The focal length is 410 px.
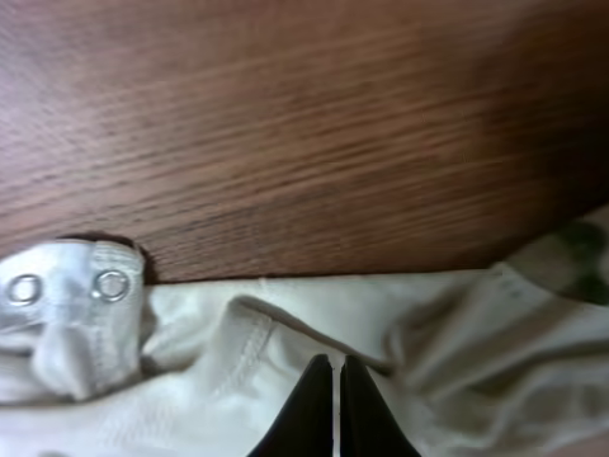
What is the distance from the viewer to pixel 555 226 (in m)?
0.13

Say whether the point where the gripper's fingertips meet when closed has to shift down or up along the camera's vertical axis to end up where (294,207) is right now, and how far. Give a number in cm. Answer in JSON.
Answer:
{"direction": "up", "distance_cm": 4.0}

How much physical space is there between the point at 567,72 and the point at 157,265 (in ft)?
0.46

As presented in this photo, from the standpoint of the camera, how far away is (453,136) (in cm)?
12.4

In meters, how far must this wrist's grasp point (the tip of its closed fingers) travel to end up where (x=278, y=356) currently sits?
0.04

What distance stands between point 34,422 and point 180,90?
11.2 centimetres

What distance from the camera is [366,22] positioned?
0.11 metres

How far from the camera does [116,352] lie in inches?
5.19

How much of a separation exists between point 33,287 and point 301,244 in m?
0.08

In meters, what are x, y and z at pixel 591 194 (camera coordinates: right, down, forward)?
(0.097, -0.011, 0.130)

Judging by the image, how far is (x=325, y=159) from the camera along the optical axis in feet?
0.41

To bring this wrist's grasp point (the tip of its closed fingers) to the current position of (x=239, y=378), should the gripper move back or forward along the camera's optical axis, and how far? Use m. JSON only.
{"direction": "forward", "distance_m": 0.037}

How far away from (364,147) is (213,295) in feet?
0.22

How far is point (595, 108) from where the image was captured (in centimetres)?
12.2

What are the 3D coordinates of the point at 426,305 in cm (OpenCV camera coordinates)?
(4.1, 2.6, 13.4)

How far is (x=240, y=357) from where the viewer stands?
132 mm

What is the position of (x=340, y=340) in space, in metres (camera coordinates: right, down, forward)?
(0.012, 0.037, 0.135)

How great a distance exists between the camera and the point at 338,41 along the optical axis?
0.12m

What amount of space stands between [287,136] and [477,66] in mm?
60

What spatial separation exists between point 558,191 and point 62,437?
0.18m

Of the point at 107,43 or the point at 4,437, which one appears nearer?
the point at 107,43

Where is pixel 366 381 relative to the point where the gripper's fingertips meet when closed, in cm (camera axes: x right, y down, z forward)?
(0.4, -0.5, -1.7)

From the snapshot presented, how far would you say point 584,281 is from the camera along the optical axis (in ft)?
0.41
